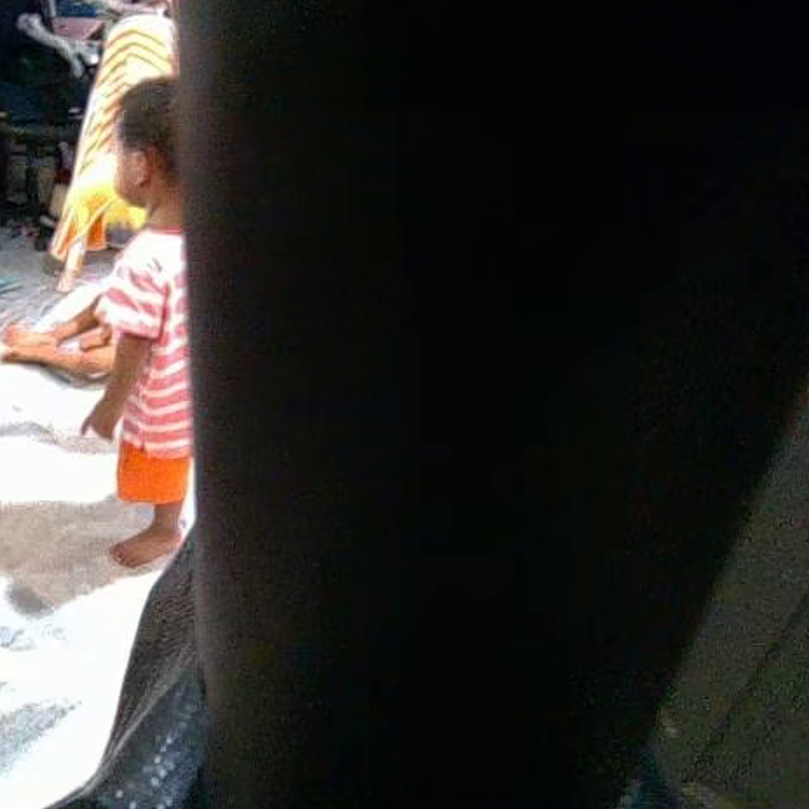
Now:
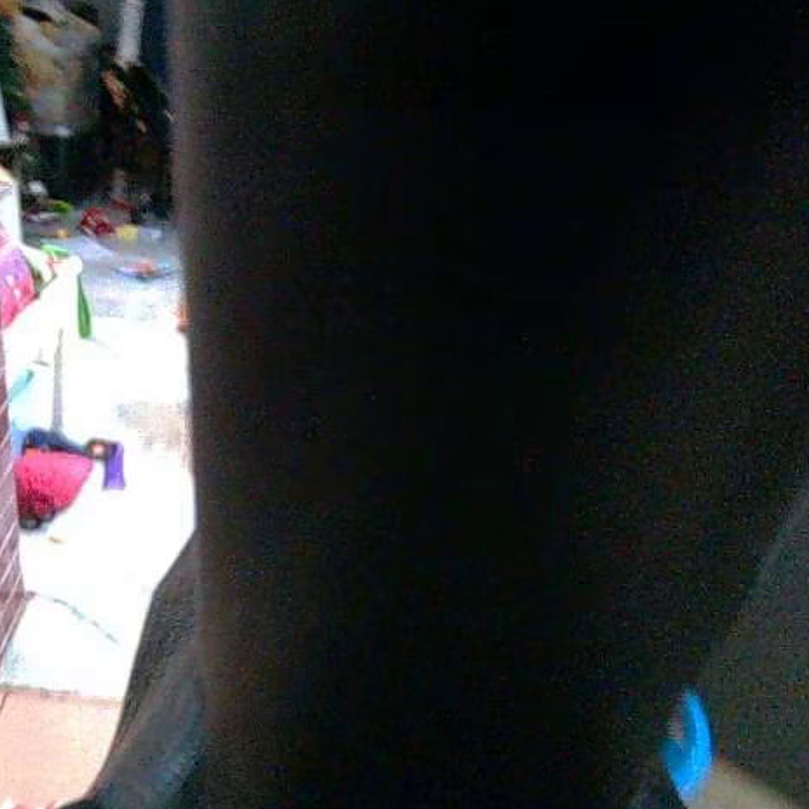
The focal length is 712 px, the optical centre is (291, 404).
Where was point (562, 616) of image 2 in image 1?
on the gripper
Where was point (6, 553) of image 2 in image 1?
out of view
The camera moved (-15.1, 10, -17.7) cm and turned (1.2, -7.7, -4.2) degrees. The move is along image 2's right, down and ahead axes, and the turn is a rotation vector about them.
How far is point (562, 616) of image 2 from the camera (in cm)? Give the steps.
Match in image 1: it moves with the camera, so can't triangulate
Estimated depth ≈ 6.4 cm
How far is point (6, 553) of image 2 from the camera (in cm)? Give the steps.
Match in image 1: out of view, so can't triangulate
Estimated depth ≈ 101.4 cm
